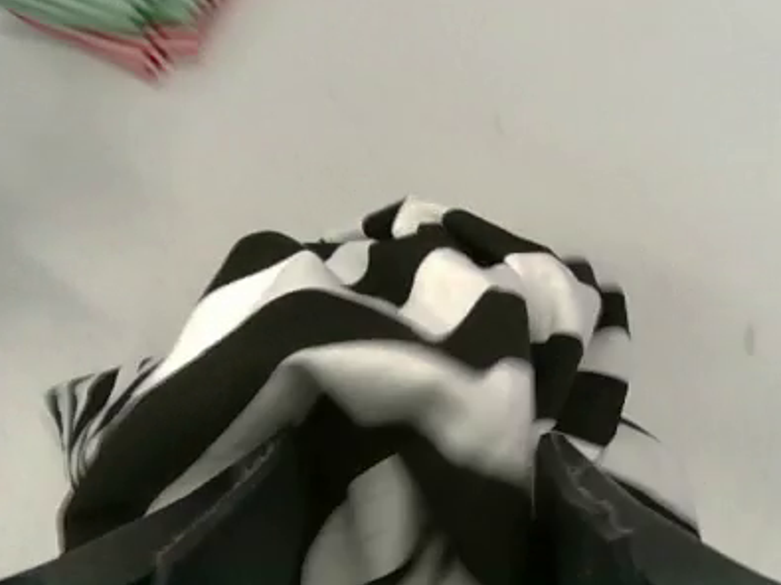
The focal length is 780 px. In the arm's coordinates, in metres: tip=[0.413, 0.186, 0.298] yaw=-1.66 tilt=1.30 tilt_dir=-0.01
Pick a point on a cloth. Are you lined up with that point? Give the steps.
Cloth: at (422, 344)
Where the gripper would land, going straight down: (418, 453)
Offset right in the picture ≈ 0.005 m
Offset up in the picture ≈ 0.015 m
Picture right, in the arm's axes = (cos(yaw), sin(yaw)) = (cos(-1.66), sin(-1.66)) = (-0.089, -0.996)
Picture up, in the arm's axes = (-sin(yaw), cos(yaw)) = (0.996, -0.089)
Move = offset right × picture right + offset up × picture up = 0.005 × (-0.089, -0.996) + 0.015 × (0.996, -0.089) = (0.014, -0.006) m
New position = tip + move = (0.413, 0.186) + (0.014, -0.006) = (0.427, 0.180) m
Length of the move = √(0.014² + (-0.006)²) = 0.015 m
Lined up (within 0.02 m)? 0.015 < 0.02, so yes
